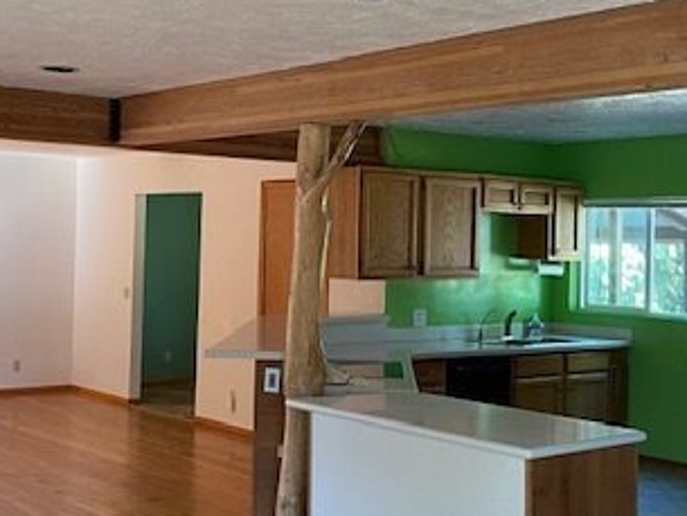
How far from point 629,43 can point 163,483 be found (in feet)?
14.6

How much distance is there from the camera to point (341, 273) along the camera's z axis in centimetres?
689

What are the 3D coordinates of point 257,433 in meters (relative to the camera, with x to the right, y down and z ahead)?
(-0.42, 0.86, 5.15)

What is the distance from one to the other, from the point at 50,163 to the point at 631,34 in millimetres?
7905

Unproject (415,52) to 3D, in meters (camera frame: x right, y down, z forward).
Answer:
(0.29, -0.83, 4.26)

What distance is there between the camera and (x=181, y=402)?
987 cm

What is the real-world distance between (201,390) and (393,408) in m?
4.65

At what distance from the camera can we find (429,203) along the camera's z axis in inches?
281

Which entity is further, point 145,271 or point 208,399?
point 145,271

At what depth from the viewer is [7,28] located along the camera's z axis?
3.93m

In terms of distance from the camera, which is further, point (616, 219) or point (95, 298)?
point (95, 298)

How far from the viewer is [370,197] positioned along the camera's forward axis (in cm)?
684

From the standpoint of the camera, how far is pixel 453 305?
25.0 ft

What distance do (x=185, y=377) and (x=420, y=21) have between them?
8234 millimetres

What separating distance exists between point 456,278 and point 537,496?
3.85 m

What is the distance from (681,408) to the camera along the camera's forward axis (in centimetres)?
758

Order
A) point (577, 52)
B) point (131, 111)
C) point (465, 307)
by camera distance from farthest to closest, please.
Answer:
point (465, 307)
point (131, 111)
point (577, 52)

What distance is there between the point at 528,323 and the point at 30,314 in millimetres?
5056

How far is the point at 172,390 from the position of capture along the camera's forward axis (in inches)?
418

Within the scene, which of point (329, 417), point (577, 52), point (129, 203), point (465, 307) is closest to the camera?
point (577, 52)

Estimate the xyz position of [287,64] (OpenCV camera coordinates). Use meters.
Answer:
(-0.26, -0.88, 4.71)

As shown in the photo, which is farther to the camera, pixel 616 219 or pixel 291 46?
pixel 616 219

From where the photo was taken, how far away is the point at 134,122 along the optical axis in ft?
19.0
